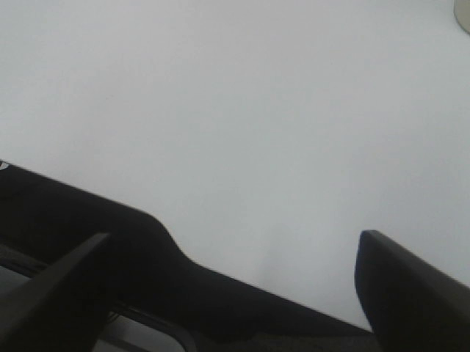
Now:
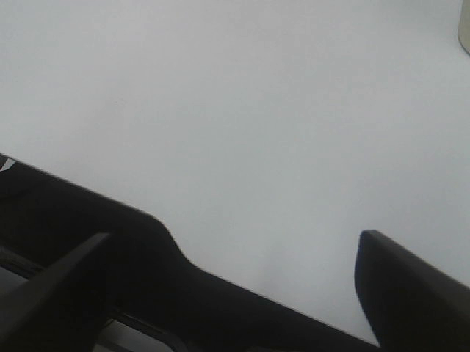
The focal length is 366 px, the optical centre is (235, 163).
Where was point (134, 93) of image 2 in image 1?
[126, 89]
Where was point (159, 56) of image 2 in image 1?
[149, 50]
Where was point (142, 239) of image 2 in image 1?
[140, 238]
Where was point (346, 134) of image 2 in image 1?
[342, 123]
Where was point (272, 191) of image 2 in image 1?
[269, 184]
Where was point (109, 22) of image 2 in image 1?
[96, 16]
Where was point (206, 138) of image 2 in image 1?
[201, 133]
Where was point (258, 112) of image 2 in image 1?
[253, 104]
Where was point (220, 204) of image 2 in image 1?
[217, 200]
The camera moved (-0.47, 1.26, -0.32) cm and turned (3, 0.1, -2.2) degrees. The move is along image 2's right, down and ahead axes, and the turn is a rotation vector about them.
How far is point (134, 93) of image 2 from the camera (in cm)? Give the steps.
In image 1: (126, 89)
Lens distortion: small
Corrected for the turn = (126, 89) rotated by (-3, -0.1, 2.2) degrees = (129, 105)
Shift in y = 105 - 93 = 12 px
Pixels from centre = 105 - 163 = -58 px
Depth = (focal length × move down - pixels from centre × move ahead) / shift = (366 × 1.26 - (-58) × (-0.32)) / 12 = (461.16 - 18.56) / 12 = 442.6 / 12 = 36.9 cm
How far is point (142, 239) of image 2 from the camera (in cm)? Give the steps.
In image 1: (140, 238)
Lens distortion: small
Corrected for the turn = (140, 238) rotated by (-3, -0.1, 2.2) degrees = (135, 254)
Shift in y = 254 - 239 = 15 px
Pixels from centre = 254 - 163 = 91 px
Depth = (focal length × move down - pixels from centre × move ahead) / shift = (366 × 1.26 - 91 × (-0.32)) / 15 = (461.16 - (-29.12)) / 15 = 490.28 / 15 = 32.7 cm
